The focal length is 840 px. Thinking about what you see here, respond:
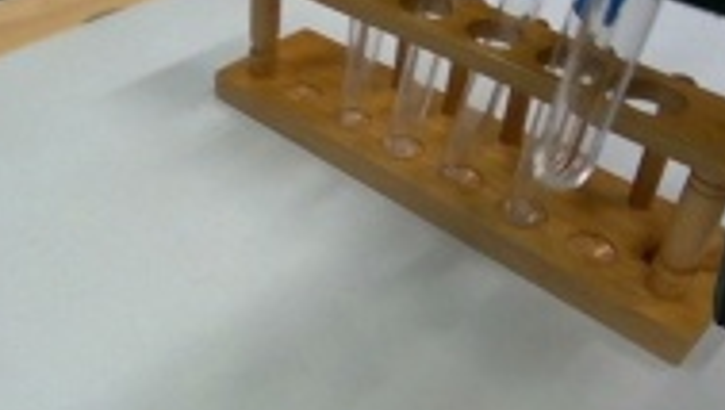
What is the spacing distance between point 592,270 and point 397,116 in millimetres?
105

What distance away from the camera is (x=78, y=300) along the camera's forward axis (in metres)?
0.307

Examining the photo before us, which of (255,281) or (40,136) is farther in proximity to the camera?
(40,136)

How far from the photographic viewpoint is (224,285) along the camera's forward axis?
32.2 centimetres

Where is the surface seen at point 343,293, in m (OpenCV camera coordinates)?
(-0.009, 0.033, 0.325)

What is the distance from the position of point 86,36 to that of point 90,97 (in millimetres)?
64

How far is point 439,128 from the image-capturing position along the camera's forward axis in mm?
389

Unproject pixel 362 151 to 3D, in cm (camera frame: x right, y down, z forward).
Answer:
(-0.1, -2.4, 37.0)

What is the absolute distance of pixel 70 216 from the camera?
0.341 meters

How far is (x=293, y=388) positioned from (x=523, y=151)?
133mm

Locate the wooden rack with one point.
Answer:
(512, 136)

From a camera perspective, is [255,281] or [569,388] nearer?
[569,388]

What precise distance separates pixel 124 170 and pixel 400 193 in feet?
0.406

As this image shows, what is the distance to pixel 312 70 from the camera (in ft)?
1.364

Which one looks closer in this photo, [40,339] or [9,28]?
[40,339]

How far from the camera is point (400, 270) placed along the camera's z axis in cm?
33.8

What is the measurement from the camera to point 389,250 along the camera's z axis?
34.5 cm

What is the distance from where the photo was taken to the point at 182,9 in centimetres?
48.6
